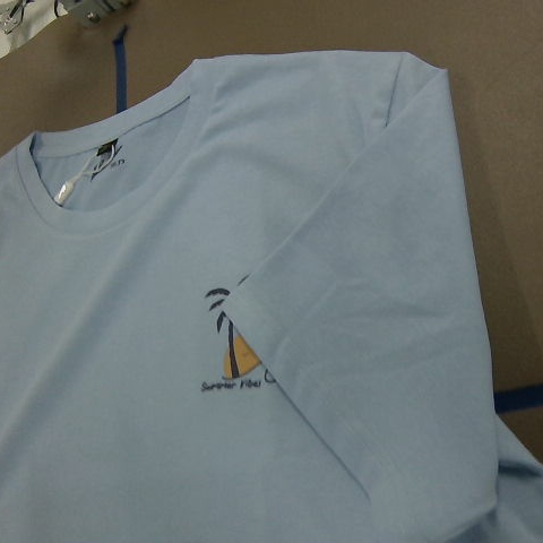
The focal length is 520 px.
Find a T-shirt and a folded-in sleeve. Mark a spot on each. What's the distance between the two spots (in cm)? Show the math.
T-shirt: pixel (223, 344), depth ≈ 31.4 cm
Folded-in sleeve: pixel (361, 313), depth ≈ 28.5 cm
Offset across the image ≈ 8.3 cm
Depth offset = 31.4 - 28.5 = 2.9 cm
Total distance = √(offset across the image² + depth offset²) = √(8.3² + 2.9²) = 8.8 cm
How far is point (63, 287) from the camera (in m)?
0.38
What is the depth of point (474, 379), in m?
0.24
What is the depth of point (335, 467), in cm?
26.7
